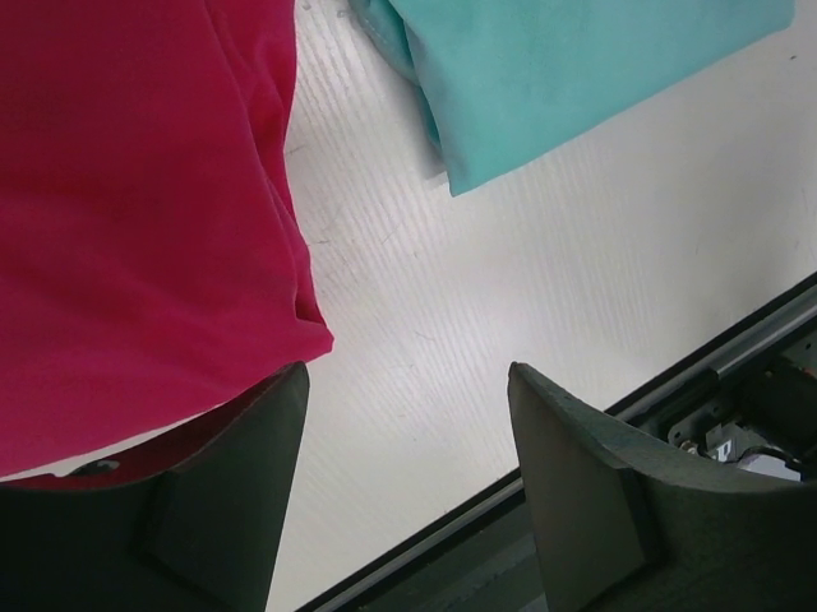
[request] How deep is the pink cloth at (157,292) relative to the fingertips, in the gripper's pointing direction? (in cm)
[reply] 3.2
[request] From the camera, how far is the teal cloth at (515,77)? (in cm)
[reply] 19.7
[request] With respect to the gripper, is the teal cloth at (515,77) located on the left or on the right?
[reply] right
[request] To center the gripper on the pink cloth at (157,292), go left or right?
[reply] left
